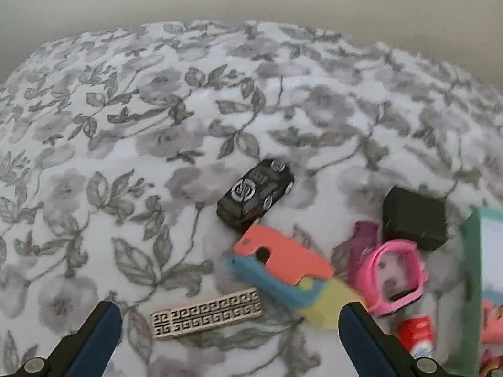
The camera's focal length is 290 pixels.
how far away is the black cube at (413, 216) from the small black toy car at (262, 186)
121 mm.

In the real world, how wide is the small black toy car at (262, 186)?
33 mm.

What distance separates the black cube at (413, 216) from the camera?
192 mm.

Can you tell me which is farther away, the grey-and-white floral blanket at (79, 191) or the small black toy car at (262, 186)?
The grey-and-white floral blanket.

